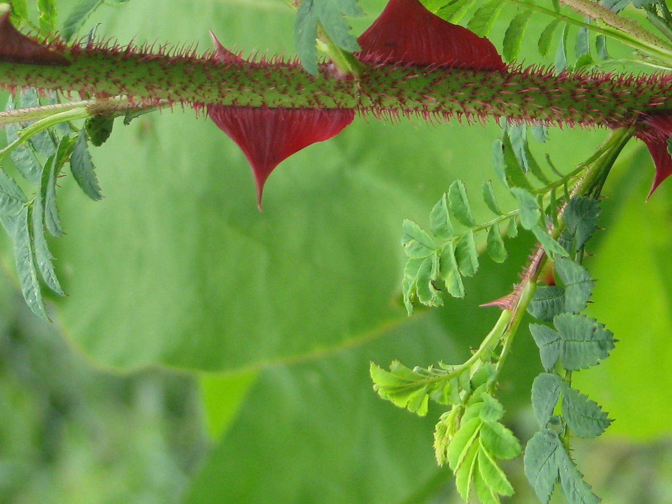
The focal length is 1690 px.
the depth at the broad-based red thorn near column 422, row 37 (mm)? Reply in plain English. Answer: The depth of the broad-based red thorn near column 422, row 37 is 217 millimeters.
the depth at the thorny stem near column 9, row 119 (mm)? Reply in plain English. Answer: The depth of the thorny stem near column 9, row 119 is 216 millimeters.
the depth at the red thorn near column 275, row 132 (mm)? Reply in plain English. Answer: The depth of the red thorn near column 275, row 132 is 221 millimeters.
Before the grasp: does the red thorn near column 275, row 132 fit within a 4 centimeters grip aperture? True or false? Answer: true
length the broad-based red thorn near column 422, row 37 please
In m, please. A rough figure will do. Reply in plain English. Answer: Based on the photo, the length of the broad-based red thorn near column 422, row 37 is estimated at 0.02 meters.
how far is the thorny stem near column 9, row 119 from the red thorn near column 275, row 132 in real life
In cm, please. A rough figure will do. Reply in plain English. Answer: The red thorn near column 275, row 132 and the thorny stem near column 9, row 119 are 3 centimeters apart.
